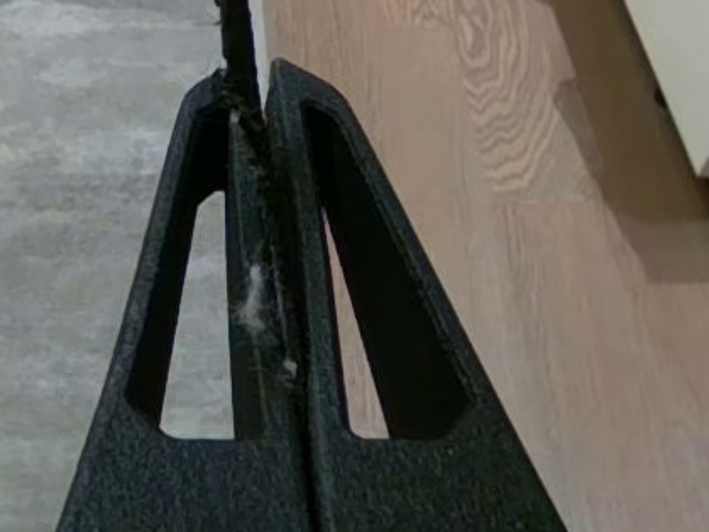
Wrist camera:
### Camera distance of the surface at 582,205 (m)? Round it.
1.45m

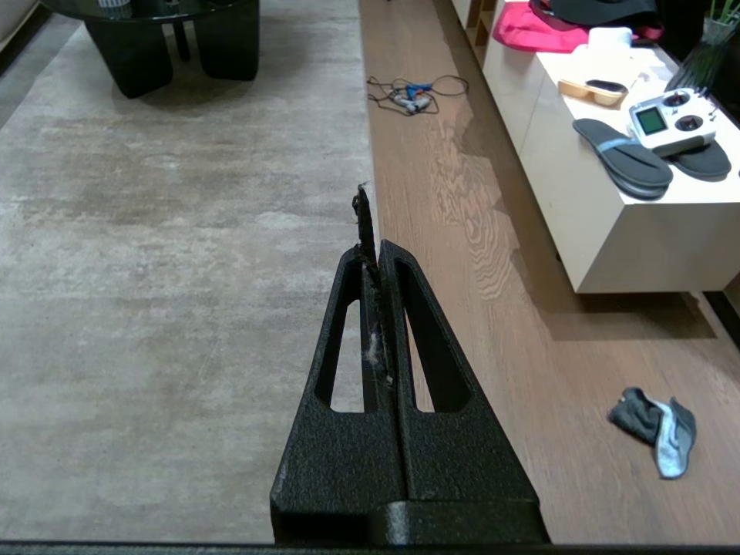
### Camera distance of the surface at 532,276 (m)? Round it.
1.49m

